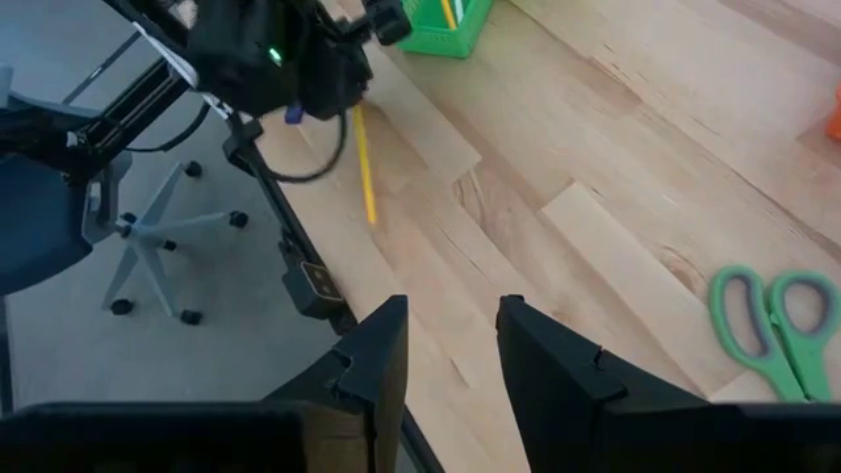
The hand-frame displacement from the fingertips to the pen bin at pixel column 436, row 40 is 0.9 cm to the right, 9.5 cm up and 38.9 cm forward.
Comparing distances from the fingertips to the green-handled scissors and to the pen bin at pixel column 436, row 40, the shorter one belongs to the green-handled scissors.
